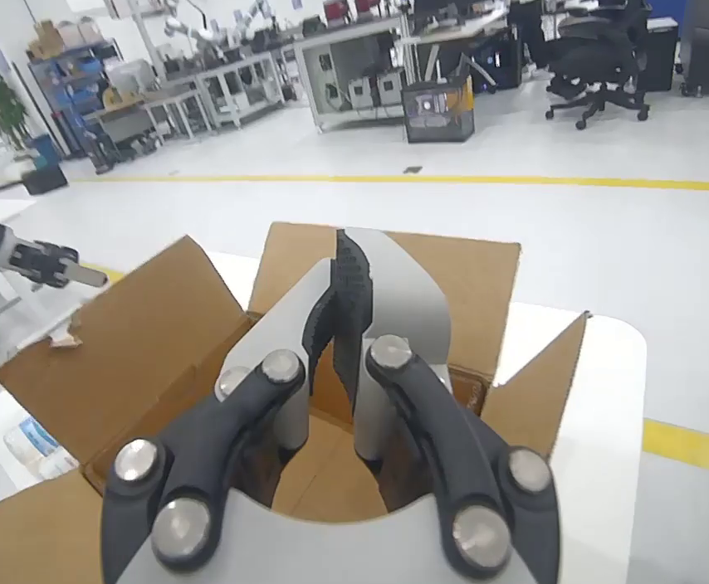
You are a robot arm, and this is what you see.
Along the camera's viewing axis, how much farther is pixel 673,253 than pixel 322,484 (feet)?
3.4 ft
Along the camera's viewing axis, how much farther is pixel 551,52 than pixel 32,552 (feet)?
7.8 ft
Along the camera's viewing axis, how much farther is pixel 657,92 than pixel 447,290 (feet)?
7.6 ft
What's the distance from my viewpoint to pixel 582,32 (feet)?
7.7 ft
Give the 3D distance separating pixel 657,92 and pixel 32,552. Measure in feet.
12.3 ft
